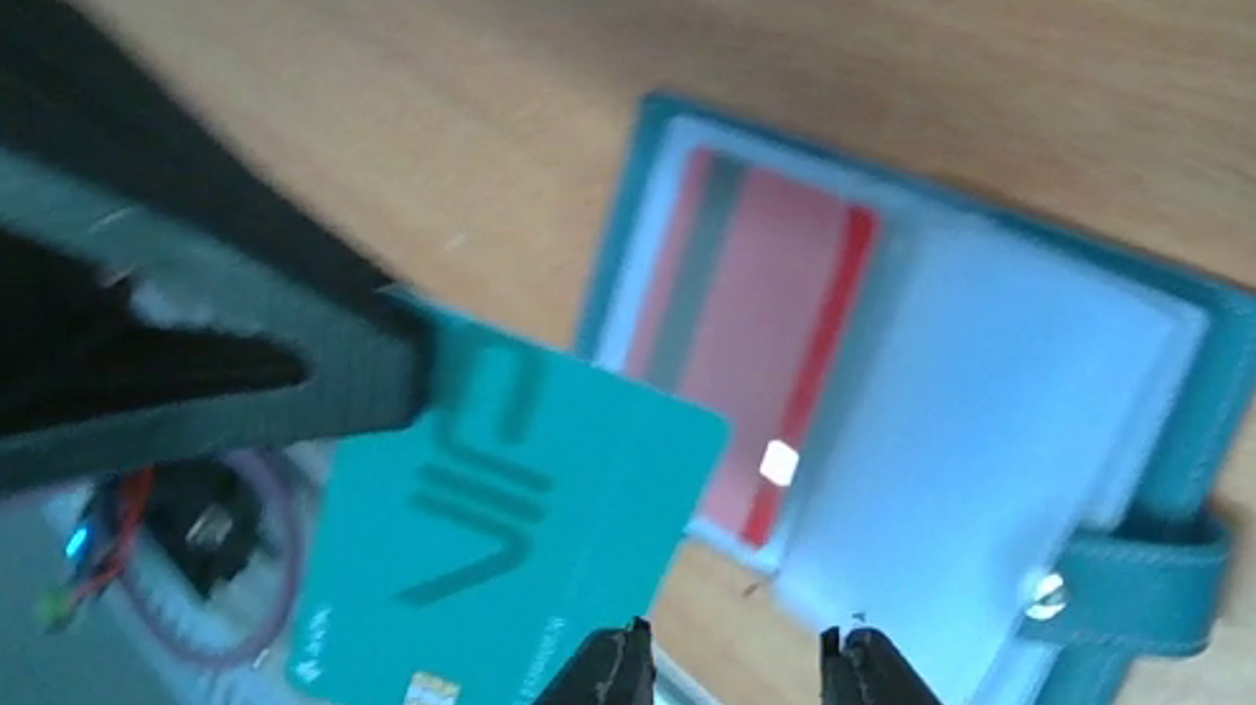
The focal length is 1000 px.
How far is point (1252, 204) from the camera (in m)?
0.187
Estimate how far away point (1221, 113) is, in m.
0.189
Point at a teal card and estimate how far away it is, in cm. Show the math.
Location: (514, 540)
Endpoints: (323, 478), (649, 607)
Size in the image = sqrt((649 - 323)**2 + (607 - 478)**2) = 351 px
Real size ~ 5.4 cm
Depth = focal length * real size / size in the image = 1000 * 5.4 / 351 = 15.4 cm
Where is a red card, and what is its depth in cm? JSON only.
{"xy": [764, 319], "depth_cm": 23.4}
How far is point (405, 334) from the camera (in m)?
0.136
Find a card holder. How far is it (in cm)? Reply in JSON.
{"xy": [1030, 395], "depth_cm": 19.5}
